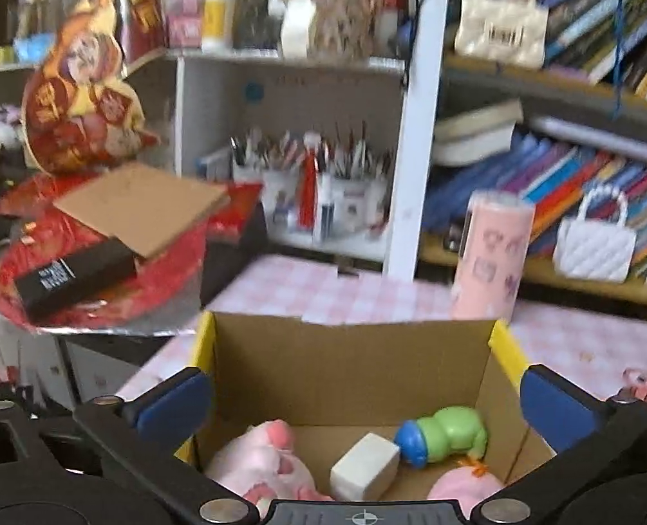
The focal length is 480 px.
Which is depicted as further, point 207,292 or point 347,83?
point 347,83

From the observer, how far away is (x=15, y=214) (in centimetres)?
69.6

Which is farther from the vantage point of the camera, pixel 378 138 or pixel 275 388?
pixel 378 138

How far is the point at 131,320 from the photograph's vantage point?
51.9 cm

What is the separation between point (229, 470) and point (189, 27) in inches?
29.23

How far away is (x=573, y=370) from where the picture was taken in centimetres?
50.7

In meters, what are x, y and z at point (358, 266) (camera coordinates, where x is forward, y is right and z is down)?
(0.765, 0.055, 0.007)

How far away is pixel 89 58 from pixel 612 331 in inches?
36.47

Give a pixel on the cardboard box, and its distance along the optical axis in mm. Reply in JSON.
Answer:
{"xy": [353, 357], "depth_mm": 383}

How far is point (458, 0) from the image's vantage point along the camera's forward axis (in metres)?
0.570

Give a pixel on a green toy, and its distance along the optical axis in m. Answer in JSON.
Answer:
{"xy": [447, 431], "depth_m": 0.364}

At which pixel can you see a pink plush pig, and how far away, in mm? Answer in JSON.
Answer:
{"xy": [270, 460], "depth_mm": 274}

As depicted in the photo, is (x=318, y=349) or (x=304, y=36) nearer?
(x=318, y=349)

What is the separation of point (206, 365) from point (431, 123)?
1.464ft

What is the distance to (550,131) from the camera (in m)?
0.619

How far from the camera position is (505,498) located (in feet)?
0.200

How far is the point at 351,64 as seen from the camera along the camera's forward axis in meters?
0.648

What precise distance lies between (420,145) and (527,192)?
0.201 meters

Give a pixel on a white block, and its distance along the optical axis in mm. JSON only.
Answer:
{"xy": [364, 465], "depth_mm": 325}

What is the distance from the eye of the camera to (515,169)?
2.255 feet

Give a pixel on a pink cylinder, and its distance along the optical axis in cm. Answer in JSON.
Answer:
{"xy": [492, 254], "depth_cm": 54.6}

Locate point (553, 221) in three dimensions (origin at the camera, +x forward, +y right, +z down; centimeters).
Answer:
(67.8, 35.3, -6.3)
